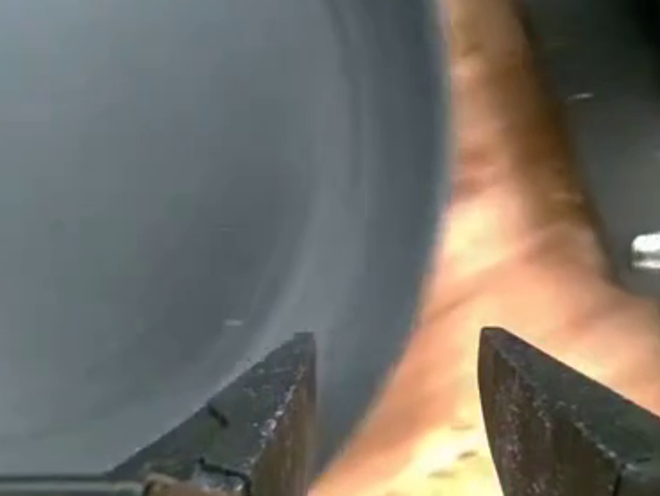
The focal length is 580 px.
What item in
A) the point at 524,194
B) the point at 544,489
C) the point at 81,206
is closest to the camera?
the point at 544,489

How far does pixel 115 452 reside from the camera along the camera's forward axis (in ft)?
0.446

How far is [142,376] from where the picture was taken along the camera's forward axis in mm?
137

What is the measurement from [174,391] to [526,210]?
0.326 ft

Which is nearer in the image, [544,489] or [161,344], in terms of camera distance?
[544,489]

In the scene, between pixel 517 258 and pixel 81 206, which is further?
pixel 517 258

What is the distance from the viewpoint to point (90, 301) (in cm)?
13.3

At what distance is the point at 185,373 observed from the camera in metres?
0.138

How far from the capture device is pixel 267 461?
0.064 meters

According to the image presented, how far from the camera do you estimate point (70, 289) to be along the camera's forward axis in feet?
0.431

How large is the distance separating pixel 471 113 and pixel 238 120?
5.7cm

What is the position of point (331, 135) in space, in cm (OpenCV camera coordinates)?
(0.1, -2.7, 13.9)

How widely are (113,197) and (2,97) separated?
1.18 inches

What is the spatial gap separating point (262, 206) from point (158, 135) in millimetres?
28

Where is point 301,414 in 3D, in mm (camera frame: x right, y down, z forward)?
(-4, 23, 82)

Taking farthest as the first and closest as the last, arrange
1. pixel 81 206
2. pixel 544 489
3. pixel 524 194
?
pixel 524 194
pixel 81 206
pixel 544 489

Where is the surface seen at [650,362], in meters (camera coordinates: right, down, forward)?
(0.093, 0.033, 0.164)

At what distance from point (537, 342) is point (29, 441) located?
12.8 centimetres

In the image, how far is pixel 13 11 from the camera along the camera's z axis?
0.404 ft

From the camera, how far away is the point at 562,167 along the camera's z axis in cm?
15.2

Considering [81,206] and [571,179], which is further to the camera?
[571,179]

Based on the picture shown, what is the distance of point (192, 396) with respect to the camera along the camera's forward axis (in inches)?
5.47

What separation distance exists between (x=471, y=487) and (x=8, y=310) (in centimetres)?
12.4
